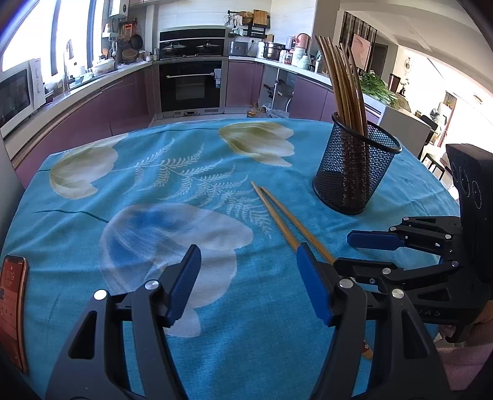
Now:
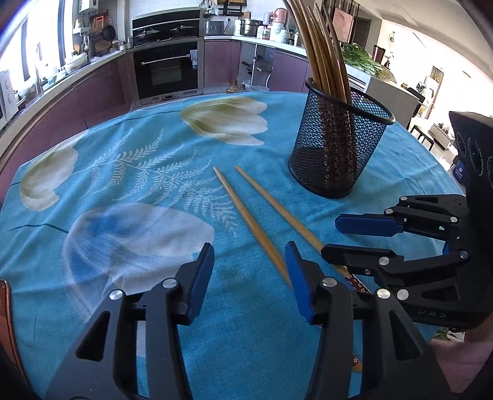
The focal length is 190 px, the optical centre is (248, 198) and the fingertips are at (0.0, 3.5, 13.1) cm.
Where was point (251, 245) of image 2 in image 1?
[283, 245]
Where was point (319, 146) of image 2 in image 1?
[340, 170]
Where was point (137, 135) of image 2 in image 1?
[179, 145]
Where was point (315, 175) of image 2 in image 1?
[335, 194]
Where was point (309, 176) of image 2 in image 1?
[329, 195]
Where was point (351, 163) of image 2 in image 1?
[365, 185]
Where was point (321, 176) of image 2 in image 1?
[339, 195]
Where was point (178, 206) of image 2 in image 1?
[221, 210]
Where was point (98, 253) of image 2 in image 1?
[142, 242]
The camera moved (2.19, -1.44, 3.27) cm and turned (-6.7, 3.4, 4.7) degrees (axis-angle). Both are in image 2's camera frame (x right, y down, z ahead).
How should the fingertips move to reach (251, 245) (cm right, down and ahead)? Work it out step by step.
In image 1: (283, 245)
Lens distortion: small
Corrected for the turn = (283, 245) rotated by (6.7, -3.4, -4.7) degrees = (274, 219)
Parallax in y = 219 - 245 = -26 px
Pixels from centre = 219 - 198 = 21 px
Depth = (focal length · move down - pixels from centre · move ahead) / parallax = (190 · (-1.44) - 21 · 3.27) / (-26) = (-273.6 - 68.67) / (-26) = -342.27 / (-26) = 13.2 cm
Right of the camera = (x - centre x) · depth / focal length = (251 - 248) · 13.2 / 190 = 0.2 cm
Down from the camera = (y - centre y) · depth / focal length = (245 - 198) · 13.2 / 190 = 3.3 cm
From the fingertips = (right, down, depth) - fingertips = (0.2, 3.3, 13.2) - (0.0, 3.5, 13.1) = (0.2, -0.2, 0.1) cm
Is that point where the fingertips would close? yes
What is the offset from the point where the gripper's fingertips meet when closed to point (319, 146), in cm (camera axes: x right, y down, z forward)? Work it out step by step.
In image 1: (340, 170)
Lens distortion: small
Corrected for the turn = (340, 170) rotated by (6.7, -3.4, -4.7) degrees = (325, 141)
Parallax in x = 325 - 319 = 6 px, too small to triangulate
Depth ≈ 15.4 cm
Right of the camera ≈ 6.3 cm
Down from the camera ≈ -4.5 cm
From the fingertips = (right, down, depth) - fingertips = (6.3, -4.5, 15.4) - (0.0, 3.5, 13.1) = (6.3, -8.0, 2.3) cm
Is that point where the fingertips would close? no
